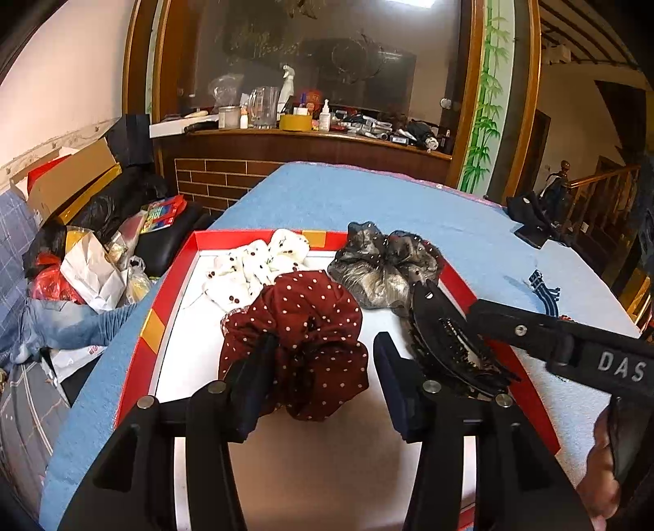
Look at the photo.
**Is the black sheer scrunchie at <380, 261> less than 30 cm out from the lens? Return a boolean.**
true

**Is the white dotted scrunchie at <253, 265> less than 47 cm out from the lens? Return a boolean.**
true

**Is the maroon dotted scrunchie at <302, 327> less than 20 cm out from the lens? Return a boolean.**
true

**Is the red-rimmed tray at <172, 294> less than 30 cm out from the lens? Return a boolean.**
true

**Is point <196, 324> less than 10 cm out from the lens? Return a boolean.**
false

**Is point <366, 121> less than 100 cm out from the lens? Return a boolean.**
true

